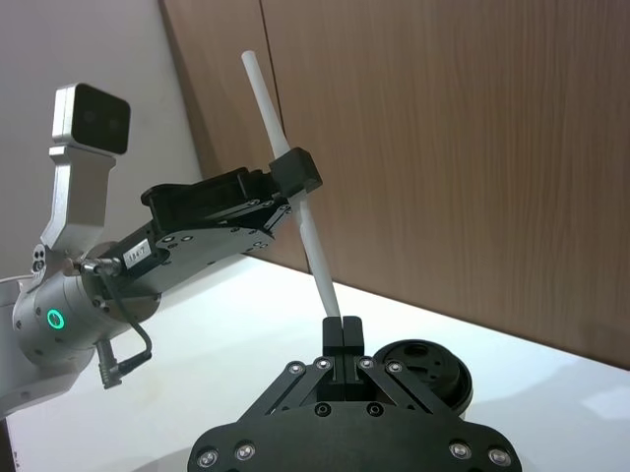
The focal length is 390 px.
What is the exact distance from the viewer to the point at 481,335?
50.0 centimetres

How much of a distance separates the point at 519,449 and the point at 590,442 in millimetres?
60

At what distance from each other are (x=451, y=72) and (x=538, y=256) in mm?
231

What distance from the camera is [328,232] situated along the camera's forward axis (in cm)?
69.8

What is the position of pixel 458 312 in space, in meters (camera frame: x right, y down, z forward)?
(0.200, 0.108, 0.547)

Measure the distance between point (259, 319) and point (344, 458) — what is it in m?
0.556

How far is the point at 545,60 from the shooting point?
366mm

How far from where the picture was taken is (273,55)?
0.640 m

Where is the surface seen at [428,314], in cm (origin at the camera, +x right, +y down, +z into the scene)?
(16.5, 11.6, 57.2)

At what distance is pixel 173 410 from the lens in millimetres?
464

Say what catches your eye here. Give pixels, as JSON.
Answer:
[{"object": "straw", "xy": [313, 254]}]

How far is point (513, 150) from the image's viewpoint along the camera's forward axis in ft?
1.365

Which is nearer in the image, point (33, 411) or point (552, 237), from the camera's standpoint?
point (552, 237)

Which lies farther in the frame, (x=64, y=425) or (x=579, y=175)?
(x=64, y=425)

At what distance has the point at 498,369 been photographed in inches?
17.29

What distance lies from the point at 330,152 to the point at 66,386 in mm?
468

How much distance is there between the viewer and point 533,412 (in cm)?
37.4

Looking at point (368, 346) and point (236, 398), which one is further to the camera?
point (368, 346)
